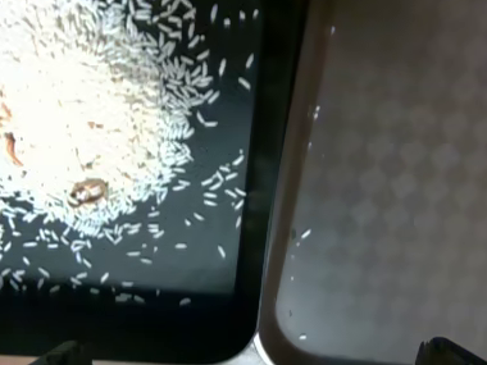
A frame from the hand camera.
<question>From where the fingers are now, what move reaches the brown serving tray at (479, 150)? Give all three directions.</question>
<answer>right: 12.0 cm, then up: 0.7 cm, then forward: 13.9 cm</answer>
<question>How far do I need to slide sideways to line up with the black tray at (204, 329)?</question>
<answer>left: 2.5 cm</answer>
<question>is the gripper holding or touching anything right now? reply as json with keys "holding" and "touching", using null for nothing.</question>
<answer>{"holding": null, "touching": null}</answer>
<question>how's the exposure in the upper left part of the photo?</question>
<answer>very bright, washed out</answer>
<question>Tell me how much farther the gripper must advance to line up with the black tray at (204, 329).</question>
<answer>10.6 cm</answer>
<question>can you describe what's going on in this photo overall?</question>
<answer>two trays sit side by side, a black one on the left and a brownish one with a faint checkered pattern on the right. the left one has a heap of white rice-like grains with a few brown bits in it, and a few stray grains have ended up in the other. dark gripper tips poke in at the bottom corners.</answer>
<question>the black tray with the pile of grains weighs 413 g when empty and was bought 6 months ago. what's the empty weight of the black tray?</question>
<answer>413 g</answer>
